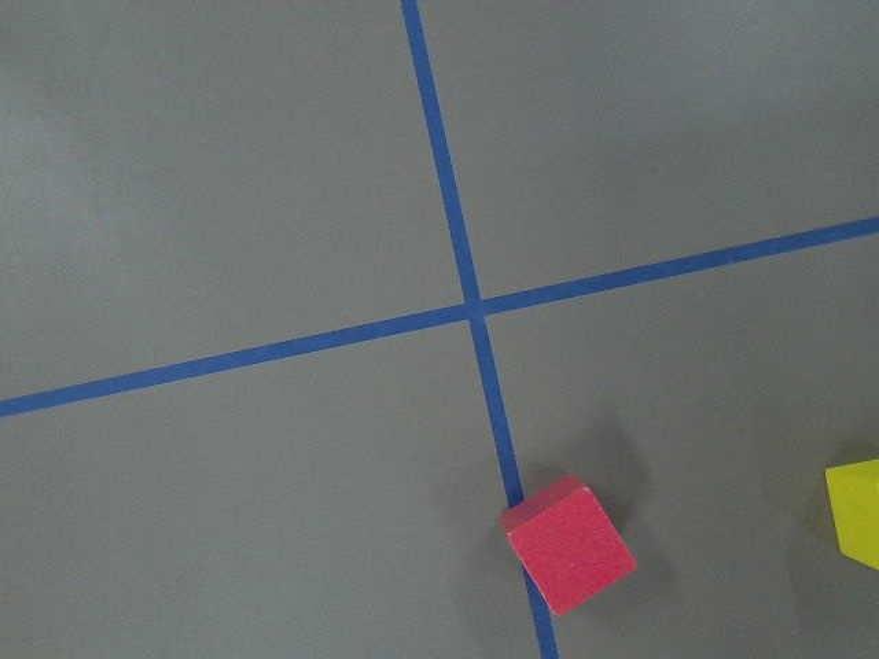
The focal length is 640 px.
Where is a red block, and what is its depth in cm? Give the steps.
Position in the image: (563, 536)
Edges: (526, 568), (607, 518)
Apparent size = √((607 − 526)² + (568 − 518)²) = 95 px
True size ≈ 5.1 cm
Distance from the camera = focal length × true size / apparent size = 640 × 5.1 / 95 = 34.4 cm
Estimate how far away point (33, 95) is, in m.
0.401
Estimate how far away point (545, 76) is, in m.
0.399
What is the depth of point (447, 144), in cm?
39.7
